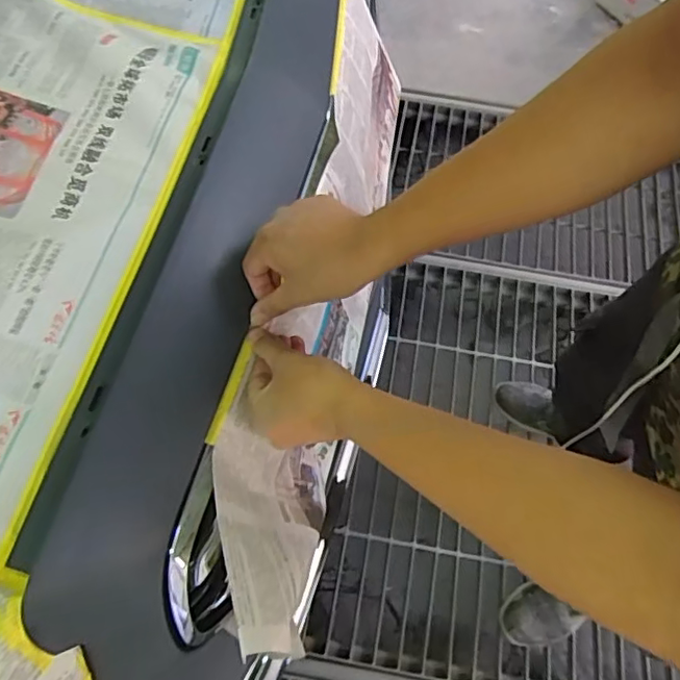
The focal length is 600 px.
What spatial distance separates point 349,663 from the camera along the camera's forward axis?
1.08 metres

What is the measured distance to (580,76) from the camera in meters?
0.37

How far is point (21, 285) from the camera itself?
18.72 inches

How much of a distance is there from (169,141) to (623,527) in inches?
18.87

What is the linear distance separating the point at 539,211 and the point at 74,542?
401mm

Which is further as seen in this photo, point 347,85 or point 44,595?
point 347,85

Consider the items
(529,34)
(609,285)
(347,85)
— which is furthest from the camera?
(529,34)

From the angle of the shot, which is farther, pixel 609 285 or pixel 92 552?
pixel 609 285

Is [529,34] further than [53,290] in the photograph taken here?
Yes

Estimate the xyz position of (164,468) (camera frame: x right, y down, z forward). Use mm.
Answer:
(-136, 99, 474)

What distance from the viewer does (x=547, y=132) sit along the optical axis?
382mm

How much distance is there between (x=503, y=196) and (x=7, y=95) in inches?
17.66

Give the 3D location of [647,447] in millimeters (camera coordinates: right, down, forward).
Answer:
(269, 94, 526)

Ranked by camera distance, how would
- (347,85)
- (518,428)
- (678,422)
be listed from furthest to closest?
(518,428) > (347,85) > (678,422)

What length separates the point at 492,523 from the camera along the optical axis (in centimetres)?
33.7

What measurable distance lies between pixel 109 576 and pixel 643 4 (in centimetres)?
216.8

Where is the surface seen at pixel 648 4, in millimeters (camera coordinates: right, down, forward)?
(959, -1044, 1844)

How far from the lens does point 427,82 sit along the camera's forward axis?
172.0 centimetres

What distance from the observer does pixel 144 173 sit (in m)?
0.54

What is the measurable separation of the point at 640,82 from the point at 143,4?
20.78 inches

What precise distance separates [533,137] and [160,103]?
0.36 metres

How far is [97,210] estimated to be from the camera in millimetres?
522

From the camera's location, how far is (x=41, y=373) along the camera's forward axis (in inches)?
18.31
